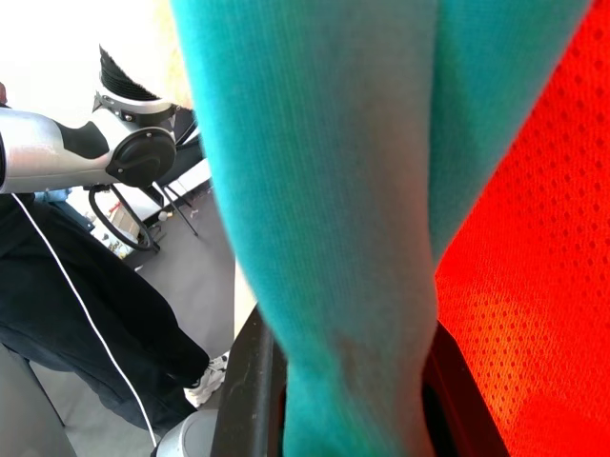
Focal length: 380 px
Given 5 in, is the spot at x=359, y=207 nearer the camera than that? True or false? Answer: True.
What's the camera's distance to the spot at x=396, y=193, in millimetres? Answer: Approx. 57 mm.
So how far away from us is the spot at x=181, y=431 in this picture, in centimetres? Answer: Approx. 34.2 cm.
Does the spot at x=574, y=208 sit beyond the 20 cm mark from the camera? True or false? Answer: False.
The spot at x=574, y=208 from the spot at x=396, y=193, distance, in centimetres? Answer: Approx. 10.1 cm.
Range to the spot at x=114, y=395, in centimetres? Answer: Approx. 87.5 cm.
